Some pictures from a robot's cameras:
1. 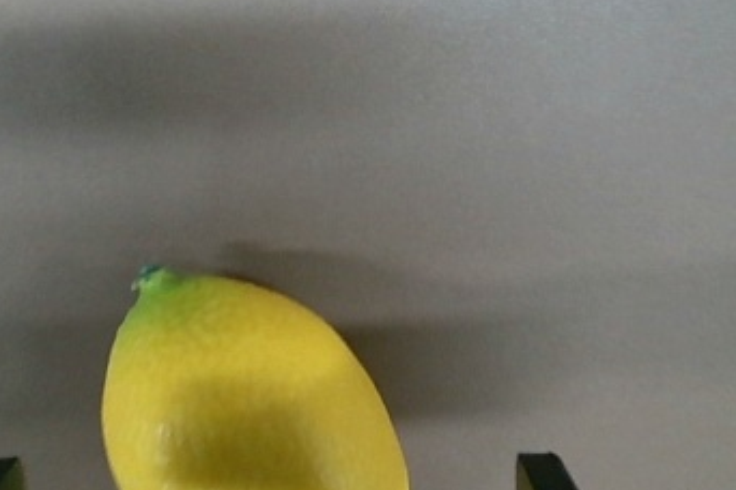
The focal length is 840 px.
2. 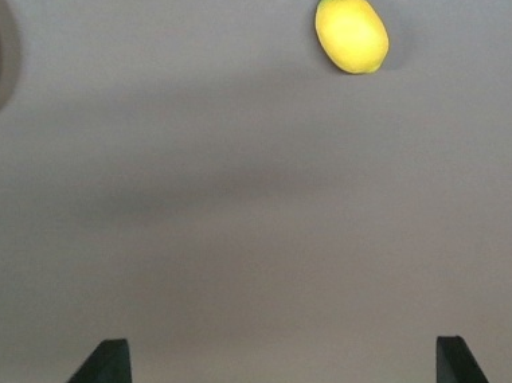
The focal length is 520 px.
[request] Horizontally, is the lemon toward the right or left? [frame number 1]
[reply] Left.
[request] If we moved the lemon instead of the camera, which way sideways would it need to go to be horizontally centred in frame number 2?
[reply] Left.
